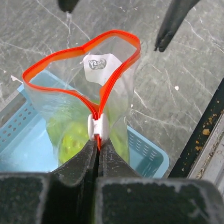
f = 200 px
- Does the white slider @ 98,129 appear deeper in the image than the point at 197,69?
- No
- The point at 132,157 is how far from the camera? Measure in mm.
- About 382 mm
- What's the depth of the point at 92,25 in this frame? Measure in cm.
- About 53.8 cm
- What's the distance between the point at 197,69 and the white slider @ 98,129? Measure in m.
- About 0.404 m
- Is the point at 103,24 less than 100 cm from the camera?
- Yes
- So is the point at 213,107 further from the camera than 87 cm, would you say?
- No
